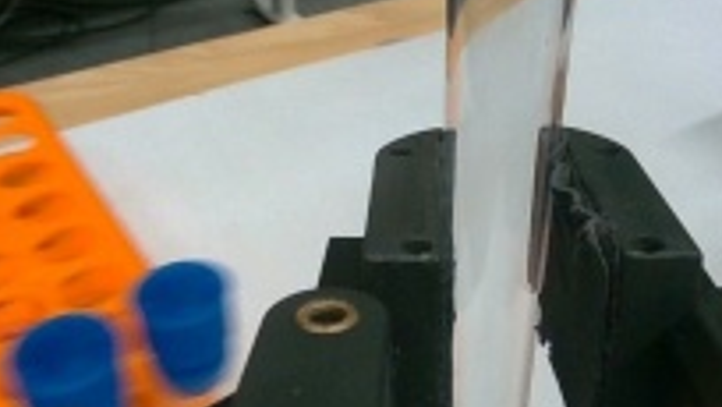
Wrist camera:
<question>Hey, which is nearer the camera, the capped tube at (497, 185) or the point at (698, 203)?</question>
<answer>the capped tube at (497, 185)</answer>
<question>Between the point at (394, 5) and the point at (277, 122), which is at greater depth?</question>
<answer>the point at (394, 5)</answer>
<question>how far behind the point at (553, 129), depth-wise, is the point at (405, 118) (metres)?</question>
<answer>approx. 0.323 m</answer>
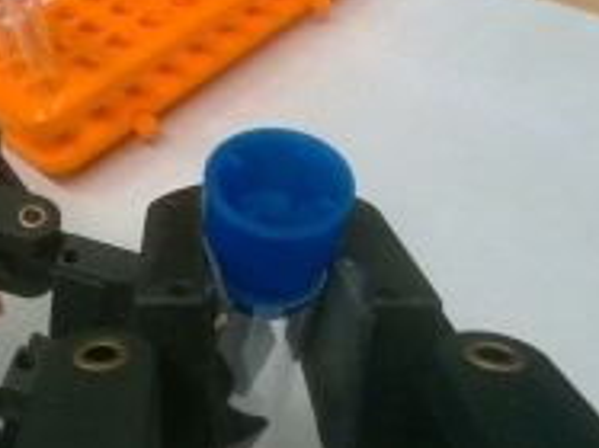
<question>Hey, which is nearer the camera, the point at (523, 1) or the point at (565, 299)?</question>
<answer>the point at (565, 299)</answer>
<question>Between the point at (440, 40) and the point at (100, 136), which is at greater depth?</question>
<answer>the point at (440, 40)</answer>
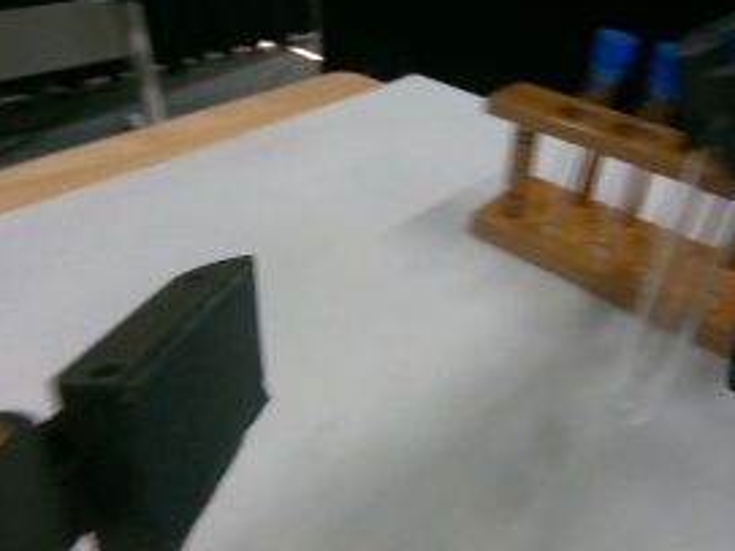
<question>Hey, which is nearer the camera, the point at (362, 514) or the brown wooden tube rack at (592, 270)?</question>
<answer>the point at (362, 514)</answer>
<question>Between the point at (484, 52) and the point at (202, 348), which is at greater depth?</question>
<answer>the point at (484, 52)</answer>
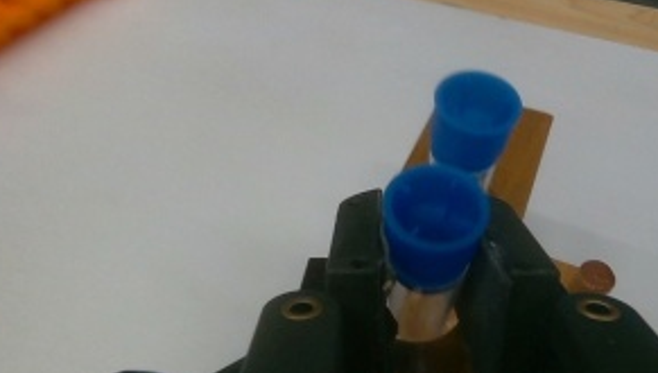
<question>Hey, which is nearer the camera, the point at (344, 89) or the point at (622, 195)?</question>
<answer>the point at (622, 195)</answer>
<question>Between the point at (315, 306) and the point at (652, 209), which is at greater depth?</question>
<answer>the point at (652, 209)</answer>
